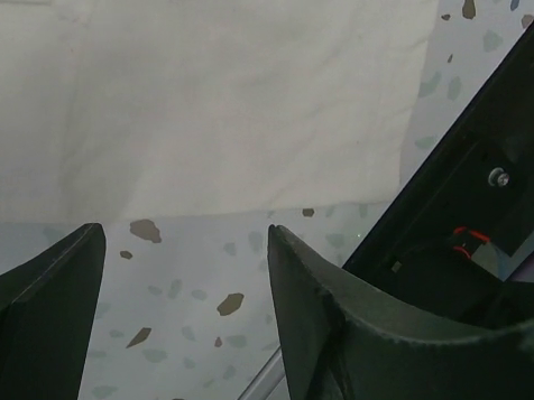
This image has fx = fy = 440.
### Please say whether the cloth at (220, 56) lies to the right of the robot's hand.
yes

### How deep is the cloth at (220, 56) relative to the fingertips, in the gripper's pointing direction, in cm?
10.1 centimetres

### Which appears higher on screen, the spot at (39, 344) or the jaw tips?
the jaw tips

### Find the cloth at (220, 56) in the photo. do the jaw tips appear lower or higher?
lower

